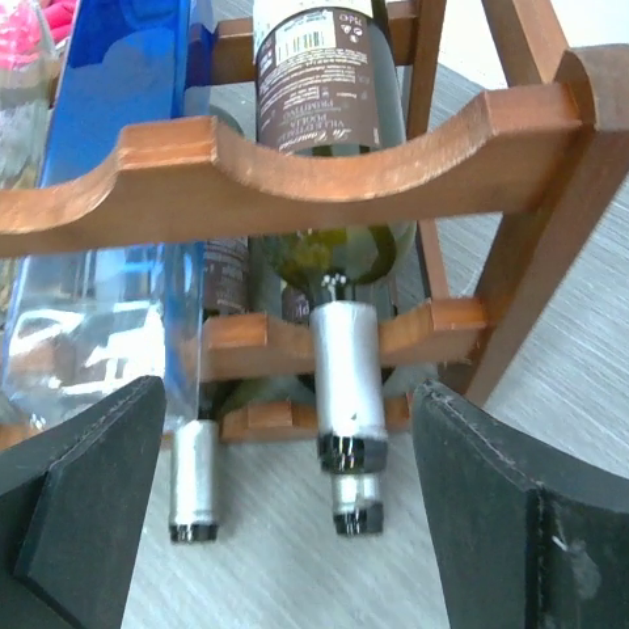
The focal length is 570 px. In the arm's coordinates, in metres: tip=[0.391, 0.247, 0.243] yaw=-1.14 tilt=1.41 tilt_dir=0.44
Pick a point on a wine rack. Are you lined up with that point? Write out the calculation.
Wine rack: at (531, 156)
Spot straight below the gripper: (312, 541)
Error right in the image ≈ 0.066 m
Error up in the image ≈ 0.049 m
Image right, in the arm's axes = (cos(yaw), sin(yaw)) = (cos(-1.14), sin(-1.14)) = (0.418, -0.909)
Image up, in the arm's axes = (-sin(yaw), cos(yaw)) = (0.909, 0.418)
Move = error right · image right + error up · image up = 0.066 · (0.418, -0.909) + 0.049 · (0.909, 0.418) = (0.072, -0.040) m
Goal = tip + move = (0.391, 0.247) + (0.072, -0.040) = (0.463, 0.207) m
Distance to move = √(0.072² + (-0.040)²) = 0.082 m
Lined up (within 0.02 m)? 0.082 ≥ 0.02, so no
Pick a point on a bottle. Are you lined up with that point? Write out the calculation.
Bottle: at (326, 72)
Spot straight below the gripper: (312, 541)
Error right in the image ≈ 0.016 m
Error up in the image ≈ 0.162 m
Image right, in the arm's axes = (cos(yaw), sin(yaw)) = (cos(-1.14), sin(-1.14)) = (0.418, -0.909)
Image up, in the arm's axes = (-sin(yaw), cos(yaw)) = (0.909, 0.418)
Move = error right · image right + error up · image up = 0.016 · (0.418, -0.909) + 0.162 · (0.909, 0.418) = (0.154, 0.053) m
Goal = tip + move = (0.391, 0.247) + (0.154, 0.053) = (0.545, 0.300) m
Distance to move = √(0.154² + 0.053²) = 0.163 m
Lined up (within 0.02 m)? 0.163 ≥ 0.02, so no
